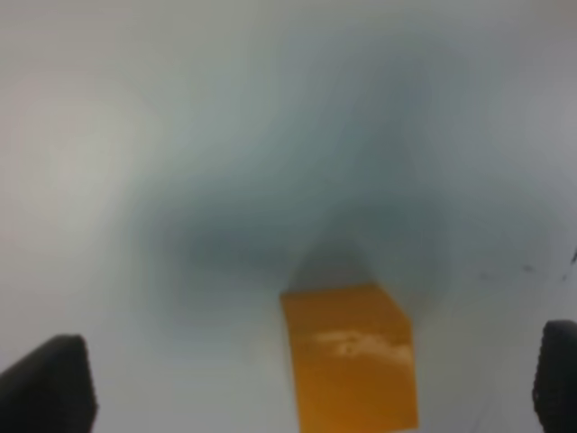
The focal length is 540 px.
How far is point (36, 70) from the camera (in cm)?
18.8
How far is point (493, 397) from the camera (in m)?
0.225
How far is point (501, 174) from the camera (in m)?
0.213
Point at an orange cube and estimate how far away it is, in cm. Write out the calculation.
Location: (352, 354)
Endpoints: (293, 367), (413, 355)
Span in pixels = √((413 − 293)² + (367 − 355)²) = 121 px
Physical span ≈ 3.9 cm
Distance = focal length × physical span ÷ span in pixels = 540 × 3.9 ÷ 121 = 17.4 cm
